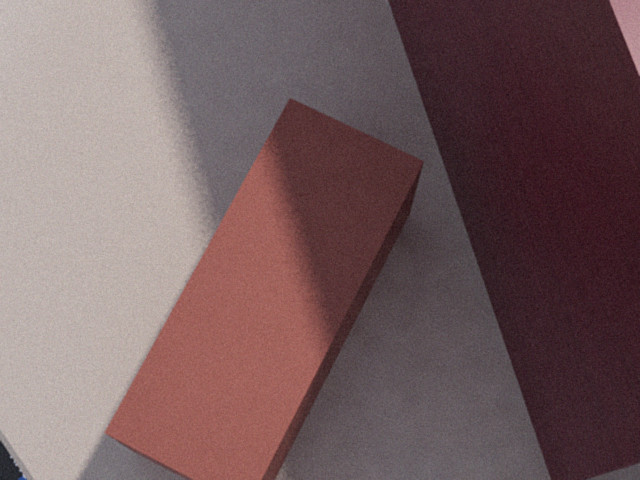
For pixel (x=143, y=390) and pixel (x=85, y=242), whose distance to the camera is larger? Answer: pixel (x=85, y=242)
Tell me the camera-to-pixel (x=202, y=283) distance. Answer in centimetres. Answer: 30.8 centimeters
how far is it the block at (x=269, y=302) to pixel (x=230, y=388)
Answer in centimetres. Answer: 2.5 centimeters
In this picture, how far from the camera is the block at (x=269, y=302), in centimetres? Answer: 30.6 centimeters
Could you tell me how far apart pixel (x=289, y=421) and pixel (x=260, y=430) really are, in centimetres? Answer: 0.8 centimeters
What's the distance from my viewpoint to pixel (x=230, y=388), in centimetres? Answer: 30.0 centimeters
